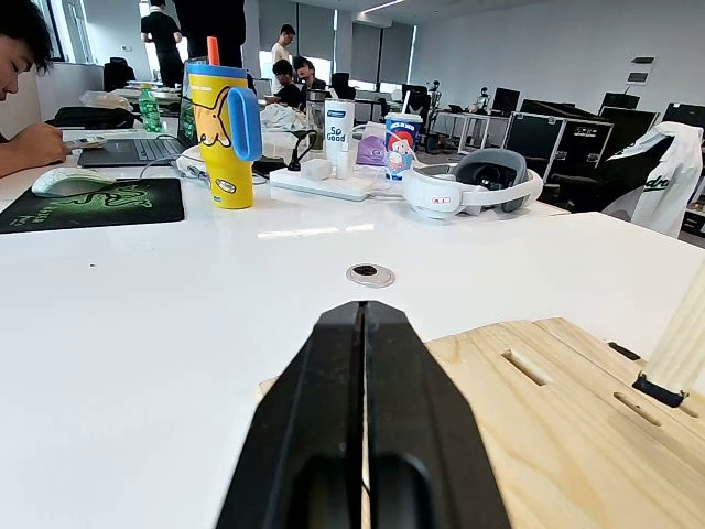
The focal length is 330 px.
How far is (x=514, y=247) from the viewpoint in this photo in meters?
0.52

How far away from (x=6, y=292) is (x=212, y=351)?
0.743 ft

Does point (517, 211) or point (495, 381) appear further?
point (517, 211)

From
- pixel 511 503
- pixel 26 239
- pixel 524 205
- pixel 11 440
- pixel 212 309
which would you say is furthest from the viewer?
pixel 524 205

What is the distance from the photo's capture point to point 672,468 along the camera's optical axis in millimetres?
182

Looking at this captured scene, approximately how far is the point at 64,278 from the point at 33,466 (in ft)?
0.77

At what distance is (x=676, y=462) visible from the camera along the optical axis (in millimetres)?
186

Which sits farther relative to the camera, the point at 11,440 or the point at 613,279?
the point at 613,279

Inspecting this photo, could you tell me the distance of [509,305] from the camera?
1.199 feet

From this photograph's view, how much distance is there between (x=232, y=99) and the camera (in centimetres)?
48.5

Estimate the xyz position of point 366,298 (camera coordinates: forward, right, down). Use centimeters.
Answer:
(35.3, 0.7, 1.0)

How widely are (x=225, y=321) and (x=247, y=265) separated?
0.12m

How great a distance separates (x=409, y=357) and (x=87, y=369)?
26.9cm

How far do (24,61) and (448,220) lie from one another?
98.0 cm

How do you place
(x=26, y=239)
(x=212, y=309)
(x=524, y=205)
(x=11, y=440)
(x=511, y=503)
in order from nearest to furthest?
(x=511, y=503) → (x=11, y=440) → (x=212, y=309) → (x=26, y=239) → (x=524, y=205)

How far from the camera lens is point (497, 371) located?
0.24 m

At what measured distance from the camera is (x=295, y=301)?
33.9 centimetres

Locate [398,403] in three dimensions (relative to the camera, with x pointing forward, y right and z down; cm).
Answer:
(6.2, 0.7, 2.1)

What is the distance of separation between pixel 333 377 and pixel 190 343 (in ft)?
0.80

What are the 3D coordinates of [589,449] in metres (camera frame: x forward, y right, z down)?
(0.189, 0.130, 0.091)

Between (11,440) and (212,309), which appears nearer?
(11,440)

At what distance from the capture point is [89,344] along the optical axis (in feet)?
0.86

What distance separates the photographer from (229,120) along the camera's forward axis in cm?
50.7
